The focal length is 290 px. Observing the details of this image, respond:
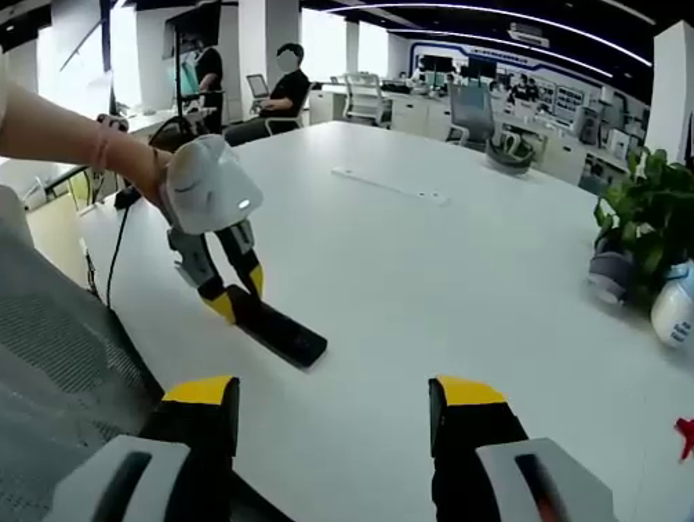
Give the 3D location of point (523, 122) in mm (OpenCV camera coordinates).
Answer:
(1675, -1270, 2133)

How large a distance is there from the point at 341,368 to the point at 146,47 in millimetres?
4428

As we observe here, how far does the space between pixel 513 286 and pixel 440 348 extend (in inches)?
6.95

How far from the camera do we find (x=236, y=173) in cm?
20.9

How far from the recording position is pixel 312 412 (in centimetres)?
24.1

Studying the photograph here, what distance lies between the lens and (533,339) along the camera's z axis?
30.5 centimetres

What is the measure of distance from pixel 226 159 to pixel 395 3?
19.275 ft

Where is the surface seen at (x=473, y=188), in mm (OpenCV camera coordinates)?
(326, -182, 678)

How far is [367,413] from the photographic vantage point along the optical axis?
0.794 feet

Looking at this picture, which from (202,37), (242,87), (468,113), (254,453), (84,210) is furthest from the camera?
(242,87)

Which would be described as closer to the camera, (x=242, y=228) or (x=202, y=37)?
(x=242, y=228)

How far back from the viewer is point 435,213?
55.5 cm

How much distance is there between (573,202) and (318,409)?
0.890 metres

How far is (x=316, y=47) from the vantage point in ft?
14.024

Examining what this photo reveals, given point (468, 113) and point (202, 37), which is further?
point (468, 113)

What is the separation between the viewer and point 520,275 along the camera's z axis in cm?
40.4

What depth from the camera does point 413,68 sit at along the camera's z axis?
5074mm

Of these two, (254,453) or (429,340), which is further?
(429,340)

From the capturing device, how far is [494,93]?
2.497 meters

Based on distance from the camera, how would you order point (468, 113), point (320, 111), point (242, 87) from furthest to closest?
1. point (242, 87)
2. point (320, 111)
3. point (468, 113)

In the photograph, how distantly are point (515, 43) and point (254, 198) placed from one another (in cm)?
636.5

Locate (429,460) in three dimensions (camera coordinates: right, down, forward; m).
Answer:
(0.073, 0.173, 0.202)

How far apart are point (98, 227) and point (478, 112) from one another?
2.507 metres
